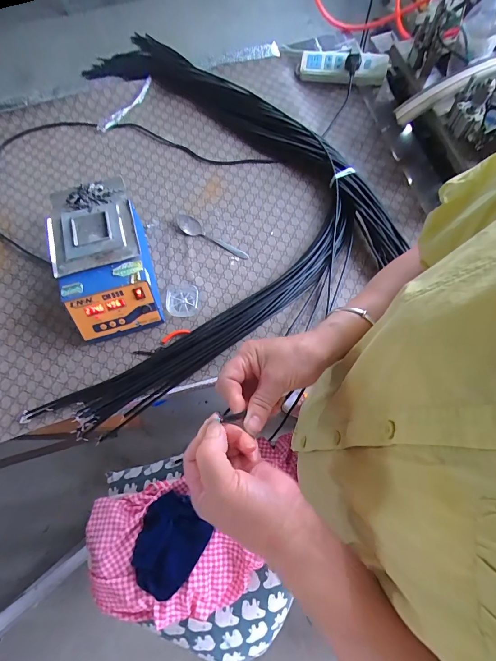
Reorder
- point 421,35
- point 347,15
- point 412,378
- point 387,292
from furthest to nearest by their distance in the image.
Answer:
point 347,15, point 421,35, point 387,292, point 412,378

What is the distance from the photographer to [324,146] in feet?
1.999

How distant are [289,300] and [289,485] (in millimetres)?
381

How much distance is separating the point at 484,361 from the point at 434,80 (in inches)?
23.52

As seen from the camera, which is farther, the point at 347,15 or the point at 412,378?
the point at 347,15

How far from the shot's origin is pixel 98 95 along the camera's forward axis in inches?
24.49

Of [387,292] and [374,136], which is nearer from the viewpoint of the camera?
[387,292]

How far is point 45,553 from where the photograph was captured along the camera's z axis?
0.991 m

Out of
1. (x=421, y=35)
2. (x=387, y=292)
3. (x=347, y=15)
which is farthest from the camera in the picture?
(x=347, y=15)

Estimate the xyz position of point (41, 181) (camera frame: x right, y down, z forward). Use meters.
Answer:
(-0.395, -0.284, 0.624)

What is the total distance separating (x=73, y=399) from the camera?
532 mm

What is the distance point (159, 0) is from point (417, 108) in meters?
0.741

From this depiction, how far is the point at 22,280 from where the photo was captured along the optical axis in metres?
0.589

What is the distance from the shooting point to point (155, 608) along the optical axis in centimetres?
49.2

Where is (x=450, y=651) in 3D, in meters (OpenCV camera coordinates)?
(0.099, 0.157, 0.160)

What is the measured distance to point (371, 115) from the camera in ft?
2.001

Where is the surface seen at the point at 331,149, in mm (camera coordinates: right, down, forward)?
(158, -341, 615)

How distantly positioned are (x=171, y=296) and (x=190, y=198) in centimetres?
20.2

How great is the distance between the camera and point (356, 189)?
0.593 meters

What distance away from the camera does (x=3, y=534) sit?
3.305ft

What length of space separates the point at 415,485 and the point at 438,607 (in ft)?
0.188

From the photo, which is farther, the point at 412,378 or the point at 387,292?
the point at 387,292

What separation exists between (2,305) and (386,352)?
637mm
